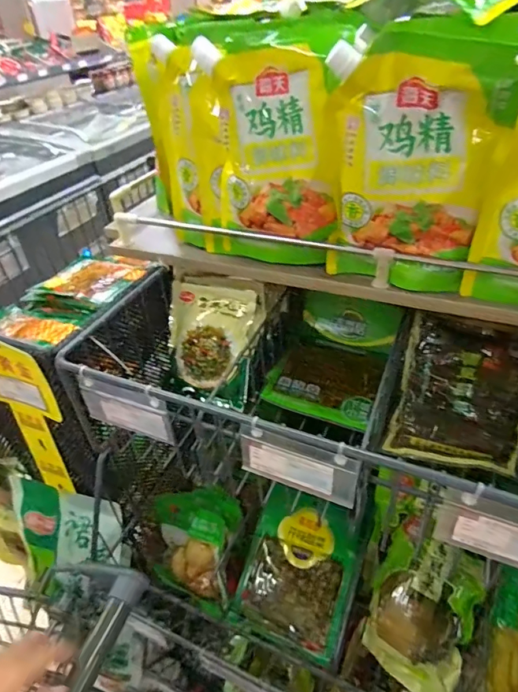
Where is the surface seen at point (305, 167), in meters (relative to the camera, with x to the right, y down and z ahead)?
(0.044, -0.172, 0.427)

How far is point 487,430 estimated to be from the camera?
0.460 metres

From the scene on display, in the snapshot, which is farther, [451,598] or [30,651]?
[451,598]

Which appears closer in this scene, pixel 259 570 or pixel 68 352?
pixel 68 352

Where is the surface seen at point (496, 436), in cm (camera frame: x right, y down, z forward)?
(24.4, 9.3, 45.6)

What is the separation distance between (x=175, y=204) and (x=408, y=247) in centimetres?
29.0

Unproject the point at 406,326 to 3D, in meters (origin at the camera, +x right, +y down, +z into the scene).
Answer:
(0.179, -0.023, 0.541)

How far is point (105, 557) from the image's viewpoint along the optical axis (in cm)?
58.3

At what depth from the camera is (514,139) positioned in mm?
334

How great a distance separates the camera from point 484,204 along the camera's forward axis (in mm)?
381

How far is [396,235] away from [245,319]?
21.7 cm

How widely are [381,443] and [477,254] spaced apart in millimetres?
225

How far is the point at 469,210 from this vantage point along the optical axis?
0.385 meters

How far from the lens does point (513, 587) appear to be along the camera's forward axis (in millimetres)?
531

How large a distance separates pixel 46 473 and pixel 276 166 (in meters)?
0.480

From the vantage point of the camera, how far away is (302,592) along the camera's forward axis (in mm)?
615

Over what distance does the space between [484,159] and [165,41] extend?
0.340 meters

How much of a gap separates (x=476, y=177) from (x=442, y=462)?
28.2 cm

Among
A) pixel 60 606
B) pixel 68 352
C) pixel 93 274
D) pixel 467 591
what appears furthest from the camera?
pixel 93 274

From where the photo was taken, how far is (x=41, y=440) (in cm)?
55.4

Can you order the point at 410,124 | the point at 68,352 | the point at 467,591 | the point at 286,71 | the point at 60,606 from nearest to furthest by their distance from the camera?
the point at 410,124, the point at 286,71, the point at 68,352, the point at 60,606, the point at 467,591

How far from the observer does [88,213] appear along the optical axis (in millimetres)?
846

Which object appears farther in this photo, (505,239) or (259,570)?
(259,570)
